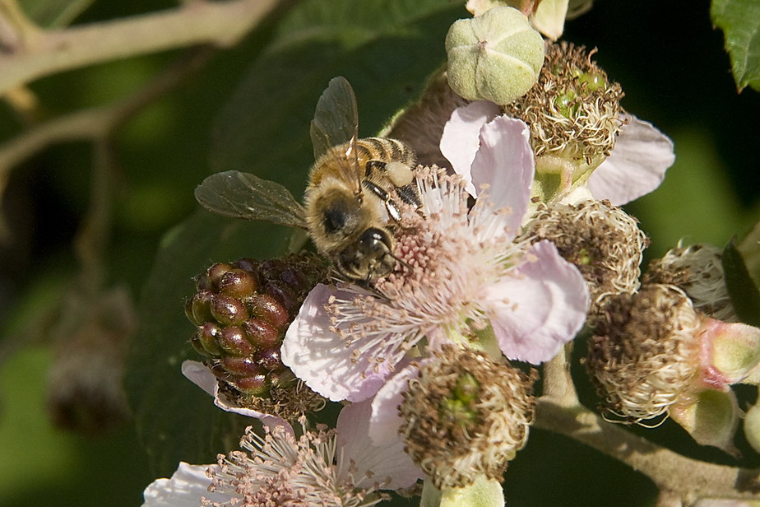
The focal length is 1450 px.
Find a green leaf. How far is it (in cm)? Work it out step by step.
Position in the image: (169, 334)
Edges: (159, 475), (209, 213)
Size in the image = √((209 - 159)² + (475 - 213)²) = 267 px
True size ≈ 2.8 cm
Depth = focal length · true size / size in the image = 1450 · 2.8 / 267 = 15.2 cm
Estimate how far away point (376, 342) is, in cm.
12.7
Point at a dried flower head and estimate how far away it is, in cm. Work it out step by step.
Position in the image: (465, 416)
Edges: (433, 484), (494, 362)
Size in the image = √((494 - 433)² + (484 - 362)²) = 136 px
True size ≈ 1.1 cm
Depth = focal length · true size / size in the image = 1450 · 1.1 / 136 = 11.7 cm
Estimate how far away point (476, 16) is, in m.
0.130
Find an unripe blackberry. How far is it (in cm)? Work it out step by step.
Position in the image: (252, 327)
Edges: (251, 259), (257, 409)
Size in the image = √((257 - 251)² + (409 - 259)²) = 150 px
True size ≈ 1.3 cm
Depth = focal length · true size / size in the image = 1450 · 1.3 / 150 = 12.6 cm
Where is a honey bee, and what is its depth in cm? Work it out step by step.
Position in the image: (332, 191)
Edges: (197, 188), (416, 193)
Size in the image = √((416 - 197)² + (193 - 188)²) = 219 px
True size ≈ 2.0 cm
Depth = focal length · true size / size in the image = 1450 · 2.0 / 219 = 13.2 cm
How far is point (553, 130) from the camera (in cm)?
13.0
